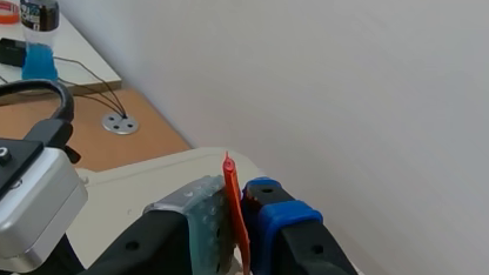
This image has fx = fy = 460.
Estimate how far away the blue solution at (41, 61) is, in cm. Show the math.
Physical size ≈ 5.5 cm
Edge pixels: (25, 60), (53, 62)
Size in the image = sqrt((53 - 25)^2 + (62 - 60)^2) = 28 px
Depth = focal length * physical size / size in the image = 460 * 5.5 / 28 = 90.4 cm
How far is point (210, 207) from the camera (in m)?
0.115
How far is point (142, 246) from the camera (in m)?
0.090
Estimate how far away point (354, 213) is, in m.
0.728
